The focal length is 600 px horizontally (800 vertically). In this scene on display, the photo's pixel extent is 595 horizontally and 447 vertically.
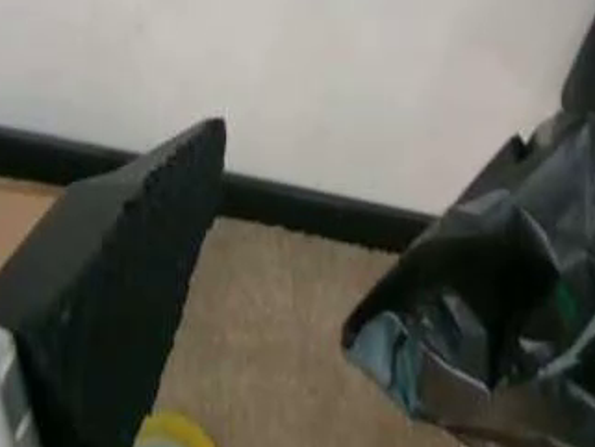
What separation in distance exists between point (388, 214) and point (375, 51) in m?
0.165

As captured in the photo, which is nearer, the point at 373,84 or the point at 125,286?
the point at 125,286

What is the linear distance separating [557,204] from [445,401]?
9.0 cm

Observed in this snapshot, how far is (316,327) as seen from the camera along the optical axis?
66.2 cm

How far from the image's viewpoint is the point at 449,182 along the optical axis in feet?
2.150

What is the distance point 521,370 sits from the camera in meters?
0.275

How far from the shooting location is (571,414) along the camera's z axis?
0.273 m

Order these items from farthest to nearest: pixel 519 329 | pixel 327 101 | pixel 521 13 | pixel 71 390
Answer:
pixel 327 101, pixel 521 13, pixel 519 329, pixel 71 390

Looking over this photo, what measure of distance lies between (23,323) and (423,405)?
247mm

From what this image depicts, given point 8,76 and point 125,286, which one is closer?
point 125,286

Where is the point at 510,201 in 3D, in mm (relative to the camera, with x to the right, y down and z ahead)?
(103, -7, 277)

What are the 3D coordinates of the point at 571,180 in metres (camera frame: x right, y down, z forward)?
(0.135, -0.015, 0.276)

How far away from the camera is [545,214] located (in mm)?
271

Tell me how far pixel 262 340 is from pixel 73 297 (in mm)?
572

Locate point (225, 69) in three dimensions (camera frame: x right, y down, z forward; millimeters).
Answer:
(-71, -119, 631)

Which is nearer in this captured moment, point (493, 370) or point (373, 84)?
point (493, 370)

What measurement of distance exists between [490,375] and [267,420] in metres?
0.354

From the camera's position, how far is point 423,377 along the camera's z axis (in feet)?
0.967

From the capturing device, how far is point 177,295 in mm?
111

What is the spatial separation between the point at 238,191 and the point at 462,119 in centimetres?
26.7

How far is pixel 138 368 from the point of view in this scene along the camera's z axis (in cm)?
10.0

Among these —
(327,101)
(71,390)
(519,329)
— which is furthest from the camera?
(327,101)

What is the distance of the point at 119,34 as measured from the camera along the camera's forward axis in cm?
63.2
